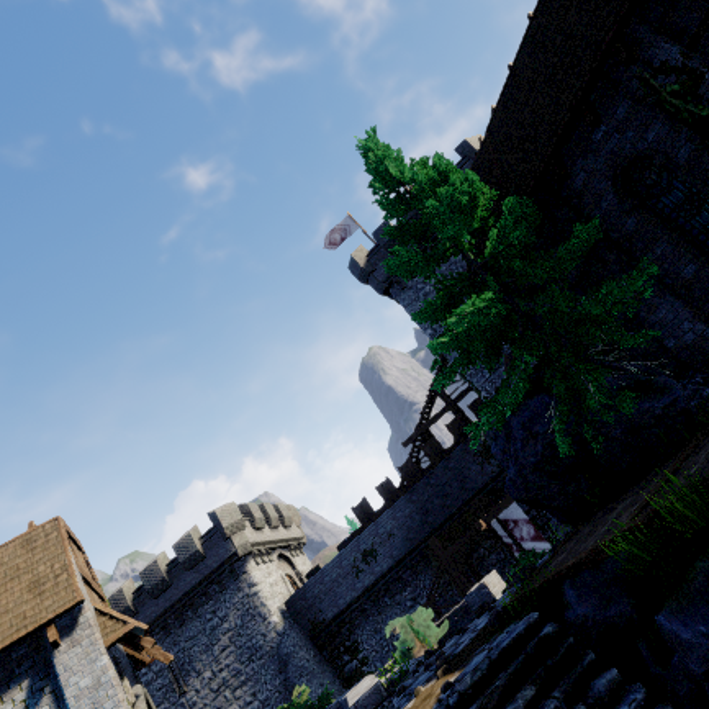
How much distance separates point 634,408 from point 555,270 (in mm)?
2874

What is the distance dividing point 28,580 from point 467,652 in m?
12.5

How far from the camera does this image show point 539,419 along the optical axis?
10076mm

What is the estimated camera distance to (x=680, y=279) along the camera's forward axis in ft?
33.0

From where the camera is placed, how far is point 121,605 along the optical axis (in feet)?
115

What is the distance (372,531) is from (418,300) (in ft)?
46.9

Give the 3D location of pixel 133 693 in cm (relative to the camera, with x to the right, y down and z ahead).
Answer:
(-575, 887, 1591)

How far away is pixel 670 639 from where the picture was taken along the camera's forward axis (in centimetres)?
437

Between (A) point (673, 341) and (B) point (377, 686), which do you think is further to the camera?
(A) point (673, 341)

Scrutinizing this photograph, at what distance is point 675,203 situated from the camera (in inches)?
386

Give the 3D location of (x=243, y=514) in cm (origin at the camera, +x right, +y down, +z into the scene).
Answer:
(-709, 1028, 3727)

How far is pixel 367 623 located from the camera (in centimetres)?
3326

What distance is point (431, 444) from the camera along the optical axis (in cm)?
3365

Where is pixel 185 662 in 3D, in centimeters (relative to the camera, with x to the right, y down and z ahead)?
(-953, 1759, 3423)

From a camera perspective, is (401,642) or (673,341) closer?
(673,341)

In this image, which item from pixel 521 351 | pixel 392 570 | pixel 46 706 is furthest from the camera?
pixel 392 570

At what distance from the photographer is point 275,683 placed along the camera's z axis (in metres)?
32.5

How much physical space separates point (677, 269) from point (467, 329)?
463 cm

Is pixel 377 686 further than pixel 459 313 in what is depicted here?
No

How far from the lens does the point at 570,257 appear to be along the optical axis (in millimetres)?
9837

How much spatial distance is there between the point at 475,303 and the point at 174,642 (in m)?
33.2

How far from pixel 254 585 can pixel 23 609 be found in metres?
21.1

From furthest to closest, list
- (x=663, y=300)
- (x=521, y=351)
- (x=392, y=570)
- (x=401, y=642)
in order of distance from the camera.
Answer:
(x=392, y=570) > (x=401, y=642) > (x=663, y=300) > (x=521, y=351)
